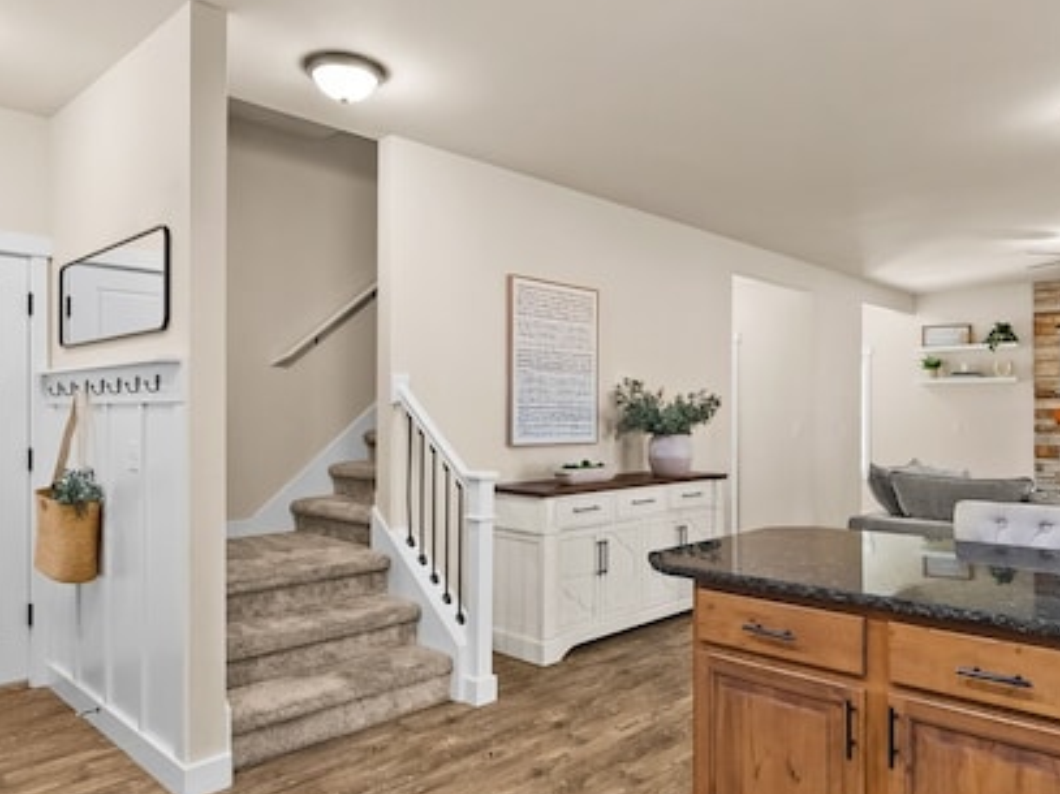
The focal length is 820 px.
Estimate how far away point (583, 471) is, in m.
4.641
